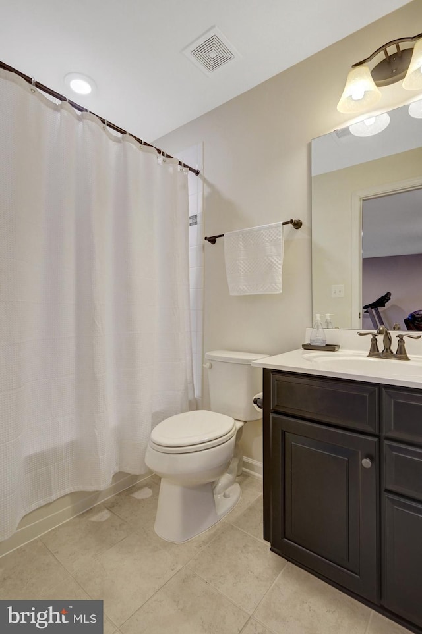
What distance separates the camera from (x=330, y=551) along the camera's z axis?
104cm

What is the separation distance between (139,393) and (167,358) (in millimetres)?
295

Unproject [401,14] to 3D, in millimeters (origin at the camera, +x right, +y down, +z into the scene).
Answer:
(847, -1344, 1325)

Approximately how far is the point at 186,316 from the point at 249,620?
4.62 feet

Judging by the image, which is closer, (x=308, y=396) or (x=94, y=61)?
(x=308, y=396)

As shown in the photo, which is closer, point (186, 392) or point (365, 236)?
point (365, 236)

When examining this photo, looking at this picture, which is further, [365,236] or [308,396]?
[365,236]

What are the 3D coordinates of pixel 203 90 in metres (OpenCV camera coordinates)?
(-0.05, -1.39, 1.83)

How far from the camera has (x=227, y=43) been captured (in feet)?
4.95

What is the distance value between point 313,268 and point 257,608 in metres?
1.42

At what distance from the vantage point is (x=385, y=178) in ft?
4.53

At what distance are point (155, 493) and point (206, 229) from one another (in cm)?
168

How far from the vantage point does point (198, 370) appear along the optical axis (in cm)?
212

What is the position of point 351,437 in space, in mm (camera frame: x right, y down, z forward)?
(467, 400, 990)

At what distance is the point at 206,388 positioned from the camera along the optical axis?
2.08 metres

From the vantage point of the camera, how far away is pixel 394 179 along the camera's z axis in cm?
136

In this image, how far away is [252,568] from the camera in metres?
1.19

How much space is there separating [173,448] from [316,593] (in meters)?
0.72

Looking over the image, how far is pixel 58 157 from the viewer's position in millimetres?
1361

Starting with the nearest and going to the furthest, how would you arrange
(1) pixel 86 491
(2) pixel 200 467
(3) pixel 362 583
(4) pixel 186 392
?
1. (3) pixel 362 583
2. (2) pixel 200 467
3. (1) pixel 86 491
4. (4) pixel 186 392

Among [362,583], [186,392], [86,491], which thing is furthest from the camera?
[186,392]

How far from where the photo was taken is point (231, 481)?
167 cm

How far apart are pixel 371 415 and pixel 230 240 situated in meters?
1.24
